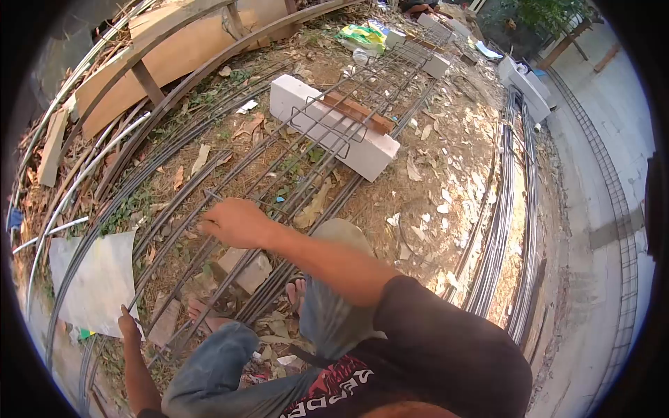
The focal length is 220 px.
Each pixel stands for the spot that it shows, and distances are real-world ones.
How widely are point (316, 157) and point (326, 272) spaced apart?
2.142 ft

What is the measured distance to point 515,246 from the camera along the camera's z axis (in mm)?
1104

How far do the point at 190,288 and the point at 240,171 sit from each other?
1.585 feet

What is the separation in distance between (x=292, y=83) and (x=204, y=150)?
0.460 meters

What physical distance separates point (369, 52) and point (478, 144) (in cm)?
107.2

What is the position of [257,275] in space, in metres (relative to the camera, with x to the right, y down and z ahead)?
(-0.257, 0.235, 0.671)

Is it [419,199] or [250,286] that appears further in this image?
[419,199]

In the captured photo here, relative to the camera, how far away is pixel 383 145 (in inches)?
30.50

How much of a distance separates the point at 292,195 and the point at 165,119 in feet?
2.517

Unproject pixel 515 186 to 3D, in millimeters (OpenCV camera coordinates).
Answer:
(1482, -156, 1271)

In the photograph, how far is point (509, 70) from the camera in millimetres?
1966

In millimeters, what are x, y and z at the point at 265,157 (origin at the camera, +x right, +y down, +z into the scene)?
(-281, -200, 837)

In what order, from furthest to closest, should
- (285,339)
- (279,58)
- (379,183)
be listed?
(279,58) → (379,183) → (285,339)

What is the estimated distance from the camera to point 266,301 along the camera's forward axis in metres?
0.659

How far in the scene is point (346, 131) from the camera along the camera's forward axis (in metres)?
0.757

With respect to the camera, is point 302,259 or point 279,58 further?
point 279,58

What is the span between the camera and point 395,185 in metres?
0.979

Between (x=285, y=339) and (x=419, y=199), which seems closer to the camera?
(x=285, y=339)

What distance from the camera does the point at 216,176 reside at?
753 mm

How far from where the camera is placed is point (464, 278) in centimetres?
91.8

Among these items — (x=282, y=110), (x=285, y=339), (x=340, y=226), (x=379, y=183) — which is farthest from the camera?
(x=379, y=183)

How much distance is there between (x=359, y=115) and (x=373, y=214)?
0.411 metres

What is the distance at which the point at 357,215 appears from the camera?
0.875m
